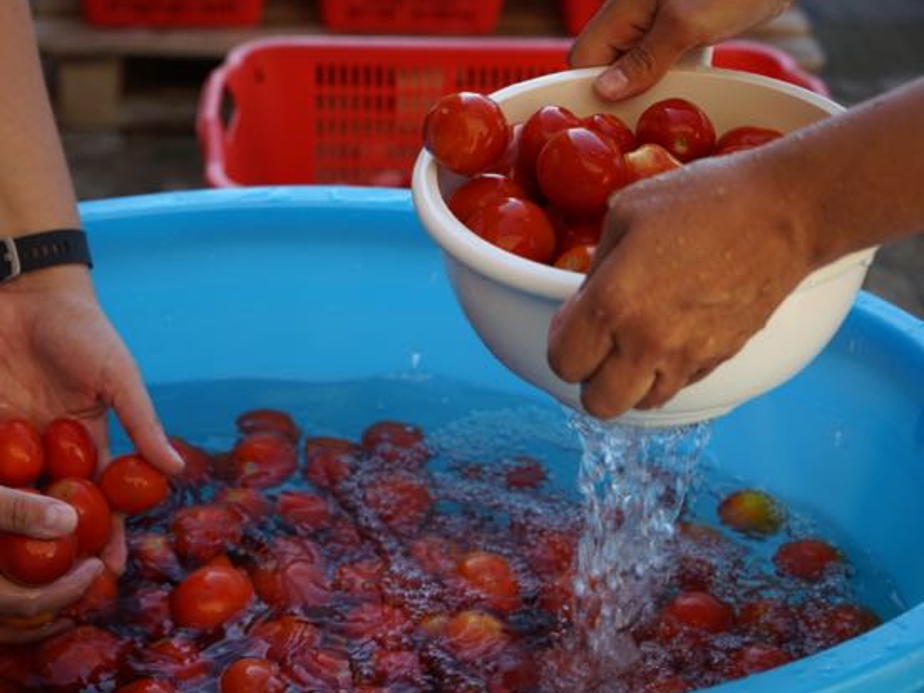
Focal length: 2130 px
From the viewpoint of this photo, the red plastic crate @ (x=374, y=102) is 2.09 meters away.
Given the surface at (x=282, y=325) and the bowl of tomatoes @ (x=563, y=188), the farther one from the lens is the surface at (x=282, y=325).
Of the two, the surface at (x=822, y=503) and the red tomato @ (x=516, y=228), the farther is the surface at (x=822, y=503).
The surface at (x=447, y=74) is at a depth of 2.06 meters.
